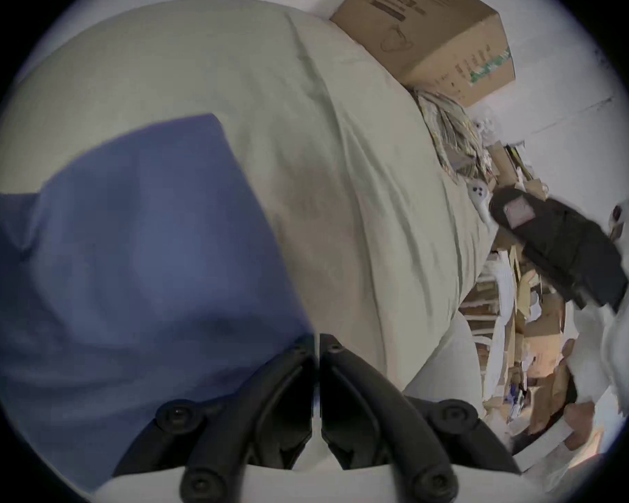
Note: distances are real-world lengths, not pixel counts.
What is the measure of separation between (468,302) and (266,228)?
1069 millimetres

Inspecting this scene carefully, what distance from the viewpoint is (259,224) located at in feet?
0.386

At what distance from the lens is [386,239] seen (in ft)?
0.566

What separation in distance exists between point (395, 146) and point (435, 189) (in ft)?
0.333

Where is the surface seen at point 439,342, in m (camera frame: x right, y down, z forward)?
(0.158, 0.115, 0.198)

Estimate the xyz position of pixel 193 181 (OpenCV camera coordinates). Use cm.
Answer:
(-7.4, -4.3, 10.1)

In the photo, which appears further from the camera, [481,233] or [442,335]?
[481,233]

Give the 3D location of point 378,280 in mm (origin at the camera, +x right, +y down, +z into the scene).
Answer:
(53, 24, 157)

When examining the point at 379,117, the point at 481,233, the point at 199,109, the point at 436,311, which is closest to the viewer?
the point at 199,109

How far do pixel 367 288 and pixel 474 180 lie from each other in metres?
0.512

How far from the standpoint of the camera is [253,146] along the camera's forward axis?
13.0 cm

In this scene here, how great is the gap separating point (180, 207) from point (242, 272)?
0.175 feet

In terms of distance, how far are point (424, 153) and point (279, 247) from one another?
33.5cm

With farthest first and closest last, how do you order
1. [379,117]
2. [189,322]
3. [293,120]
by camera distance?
[379,117] → [293,120] → [189,322]

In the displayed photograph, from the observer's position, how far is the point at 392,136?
24.6cm

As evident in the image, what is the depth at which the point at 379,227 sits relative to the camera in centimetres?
17.2

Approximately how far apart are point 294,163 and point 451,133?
21.49 inches

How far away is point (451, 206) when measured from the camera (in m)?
0.289

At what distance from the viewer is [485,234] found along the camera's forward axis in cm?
40.8

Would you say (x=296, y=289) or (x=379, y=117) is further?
(x=379, y=117)

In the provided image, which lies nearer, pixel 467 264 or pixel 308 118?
pixel 308 118

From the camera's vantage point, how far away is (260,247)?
0.379 ft

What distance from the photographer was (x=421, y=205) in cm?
22.7
